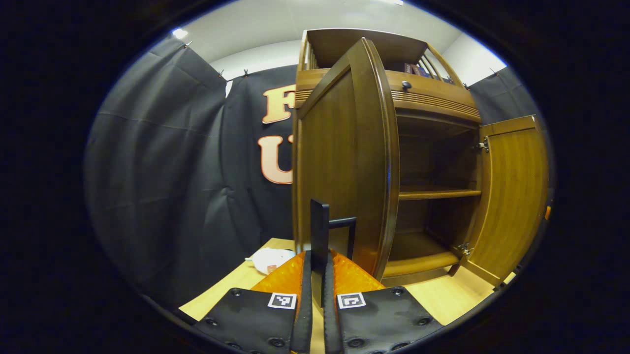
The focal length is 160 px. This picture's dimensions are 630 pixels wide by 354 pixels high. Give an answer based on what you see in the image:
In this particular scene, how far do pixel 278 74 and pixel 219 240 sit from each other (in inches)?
51.56

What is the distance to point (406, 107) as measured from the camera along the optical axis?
0.31 metres

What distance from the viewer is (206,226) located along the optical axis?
737mm

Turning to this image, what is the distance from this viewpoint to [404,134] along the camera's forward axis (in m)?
0.60

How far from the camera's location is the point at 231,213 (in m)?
0.89

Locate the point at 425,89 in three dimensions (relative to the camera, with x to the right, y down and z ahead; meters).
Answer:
(0.312, -0.289, 0.291)

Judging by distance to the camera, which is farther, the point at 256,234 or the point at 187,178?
the point at 256,234

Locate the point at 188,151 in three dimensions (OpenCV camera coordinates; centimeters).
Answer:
(-68.5, -17.6, 63.8)

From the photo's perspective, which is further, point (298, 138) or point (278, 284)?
point (298, 138)

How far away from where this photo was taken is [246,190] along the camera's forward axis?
3.147 feet

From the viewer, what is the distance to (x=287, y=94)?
0.83m

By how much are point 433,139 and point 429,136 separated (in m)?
0.06

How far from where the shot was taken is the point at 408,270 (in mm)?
361

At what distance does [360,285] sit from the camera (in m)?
0.07

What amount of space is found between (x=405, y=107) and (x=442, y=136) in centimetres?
33.9

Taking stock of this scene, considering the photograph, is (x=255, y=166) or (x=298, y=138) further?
(x=255, y=166)

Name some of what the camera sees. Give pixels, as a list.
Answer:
- door [345,162]

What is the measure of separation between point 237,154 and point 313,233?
981mm
